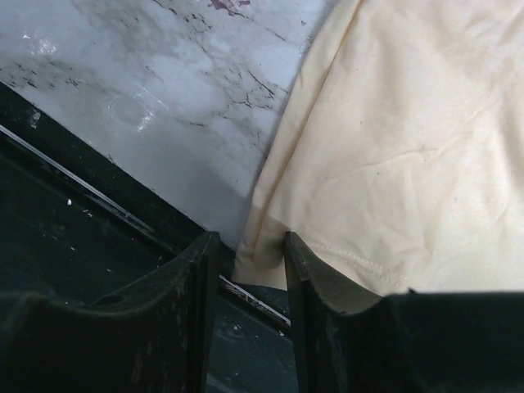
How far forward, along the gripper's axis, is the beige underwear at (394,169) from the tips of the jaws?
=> About 24 mm along the axis.
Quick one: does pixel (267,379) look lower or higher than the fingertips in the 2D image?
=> Pixel (267,379) is lower in the 2D image.
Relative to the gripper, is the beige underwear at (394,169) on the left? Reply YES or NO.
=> NO
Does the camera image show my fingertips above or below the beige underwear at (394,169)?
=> In the camera image, the fingertips are below the beige underwear at (394,169).
